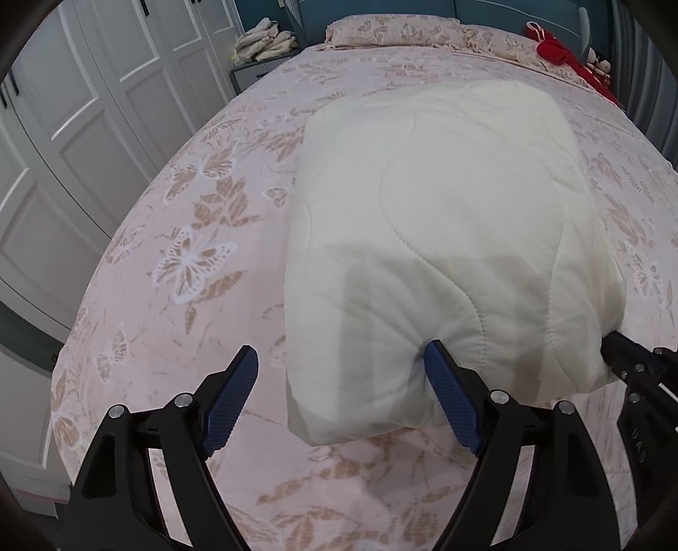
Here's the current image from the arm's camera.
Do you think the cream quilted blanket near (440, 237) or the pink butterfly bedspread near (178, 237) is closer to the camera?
cream quilted blanket

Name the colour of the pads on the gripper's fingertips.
Dark blue

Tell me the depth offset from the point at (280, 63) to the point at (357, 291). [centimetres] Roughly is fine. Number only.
-104

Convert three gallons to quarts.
12 quarts

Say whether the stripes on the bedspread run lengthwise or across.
Neither; it has butterflies and leaves, not stripes.

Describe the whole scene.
A folded, quilted cover lies on a bed with a patterned bedspread and matching pillows. Panelled wardrobe doors stand on the left, with a small bedside table holding folded fabric near the headboard. Black gripper parts reach in from the bottom and right edges.

